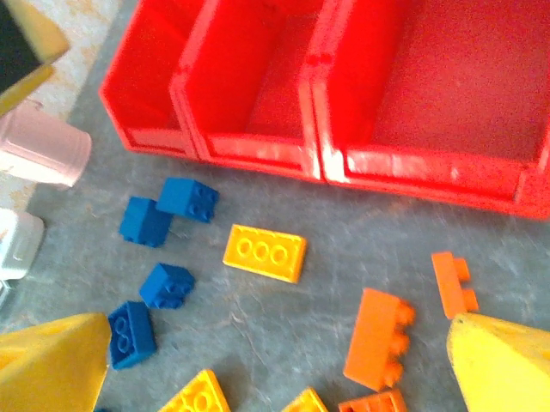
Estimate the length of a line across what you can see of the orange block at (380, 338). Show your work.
Physical size ≈ 4.8 cm
Edge pixels: (369, 387), (391, 295)
Size in the image = √((391 − 369)² + (387 − 295)²) = 95 px
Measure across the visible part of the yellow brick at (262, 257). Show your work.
Physical size ≈ 3.2 cm
Edge pixels: (259, 273), (270, 231)
Size in the image = √((270 − 259)² + (273 − 231)²) = 43 px
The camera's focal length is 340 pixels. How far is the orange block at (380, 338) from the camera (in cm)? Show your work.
Depth = focal length × physical size / size in the image = 340 × 4.8 / 95 = 17.2 cm
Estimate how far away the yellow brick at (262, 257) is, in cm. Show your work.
Depth = focal length × physical size / size in the image = 340 × 3.2 / 43 = 25.3 cm
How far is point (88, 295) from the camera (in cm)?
36.7
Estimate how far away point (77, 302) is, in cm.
37.2
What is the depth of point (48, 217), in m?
0.47
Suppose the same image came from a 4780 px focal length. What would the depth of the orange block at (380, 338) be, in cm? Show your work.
Depth = focal length × physical size / size in the image = 4780 × 4.8 / 95 = 241.5 cm
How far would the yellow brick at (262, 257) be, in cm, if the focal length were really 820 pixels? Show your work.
Depth = focal length × physical size / size in the image = 820 × 3.2 / 43 = 61.0 cm
